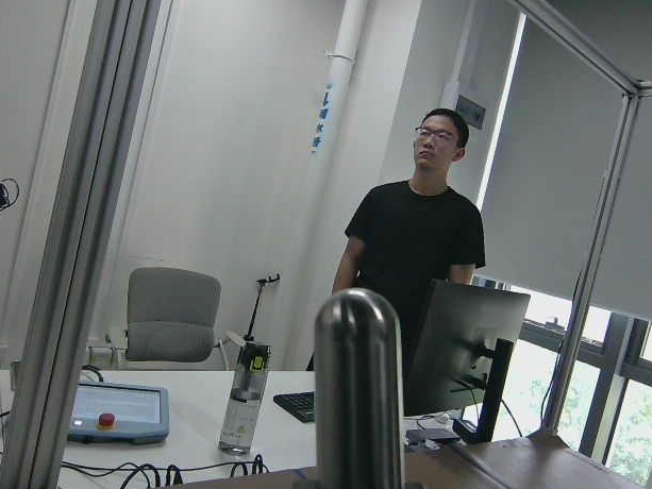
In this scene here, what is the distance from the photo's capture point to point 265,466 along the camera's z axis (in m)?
1.01

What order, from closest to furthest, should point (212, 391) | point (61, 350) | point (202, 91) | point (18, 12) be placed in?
point (61, 350)
point (212, 391)
point (18, 12)
point (202, 91)

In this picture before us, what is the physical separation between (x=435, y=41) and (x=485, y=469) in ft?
7.10

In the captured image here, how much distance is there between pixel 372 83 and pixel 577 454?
1964 millimetres

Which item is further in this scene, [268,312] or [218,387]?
[268,312]

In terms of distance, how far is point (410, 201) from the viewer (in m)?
1.78

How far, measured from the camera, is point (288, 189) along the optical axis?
289.1 centimetres

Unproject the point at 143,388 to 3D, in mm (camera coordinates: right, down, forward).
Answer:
(-434, 342, 1170)

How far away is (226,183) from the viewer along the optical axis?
2688 mm

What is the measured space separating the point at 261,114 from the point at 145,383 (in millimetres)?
1811

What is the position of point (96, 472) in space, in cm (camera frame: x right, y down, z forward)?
(-39.9, 39.7, 85.4)

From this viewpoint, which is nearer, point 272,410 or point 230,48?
point 272,410

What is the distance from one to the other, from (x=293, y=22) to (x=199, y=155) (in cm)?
91.7

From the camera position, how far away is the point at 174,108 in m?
2.49

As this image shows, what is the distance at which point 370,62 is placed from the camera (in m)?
2.62

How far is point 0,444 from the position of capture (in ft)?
2.86

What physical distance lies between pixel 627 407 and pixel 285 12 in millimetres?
2704

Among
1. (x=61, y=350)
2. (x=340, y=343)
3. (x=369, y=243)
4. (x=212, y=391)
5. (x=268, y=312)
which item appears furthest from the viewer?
(x=268, y=312)

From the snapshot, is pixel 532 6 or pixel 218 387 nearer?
pixel 532 6

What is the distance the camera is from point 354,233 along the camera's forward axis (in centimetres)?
188.8

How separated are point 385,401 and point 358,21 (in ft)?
9.32

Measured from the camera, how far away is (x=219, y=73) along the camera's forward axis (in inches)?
101.57

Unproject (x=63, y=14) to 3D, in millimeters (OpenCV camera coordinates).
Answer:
(-1152, -1010, 2162)
